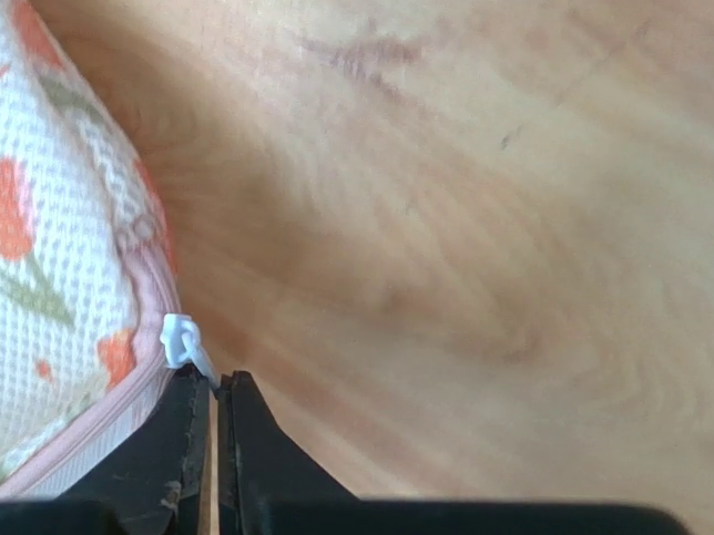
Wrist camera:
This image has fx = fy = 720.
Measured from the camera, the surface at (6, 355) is 0.155 m away.
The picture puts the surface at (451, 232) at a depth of 0.157 m.
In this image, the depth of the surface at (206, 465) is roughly 0.092 m.
